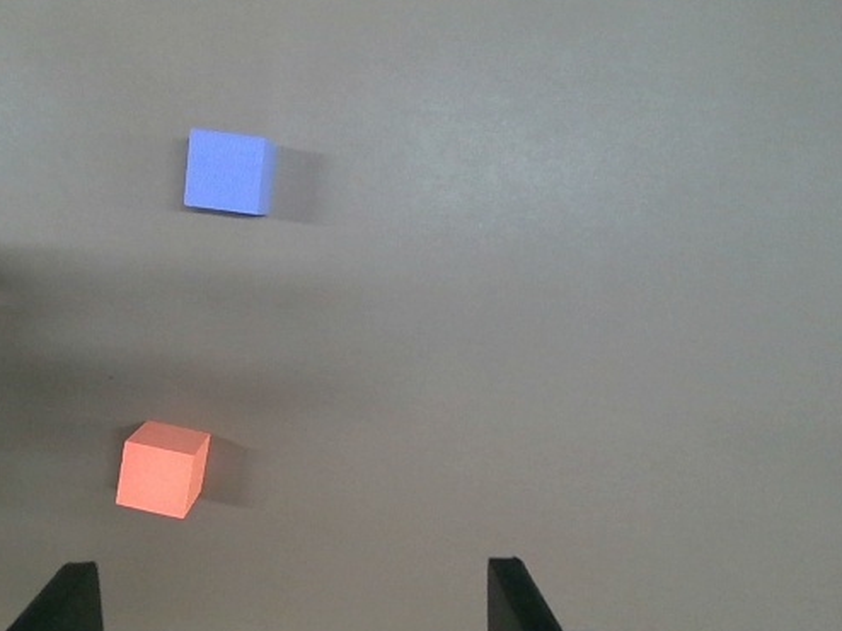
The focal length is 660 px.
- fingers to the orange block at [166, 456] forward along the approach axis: 39.5 centimeters
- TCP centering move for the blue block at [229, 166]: 7.1 centimeters to the left and 14.7 centimeters up
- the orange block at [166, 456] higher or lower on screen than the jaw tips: Higher
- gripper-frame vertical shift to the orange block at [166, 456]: 9.3 centimeters down
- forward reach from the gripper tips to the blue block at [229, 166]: 37.0 centimeters
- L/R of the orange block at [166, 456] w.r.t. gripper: Left
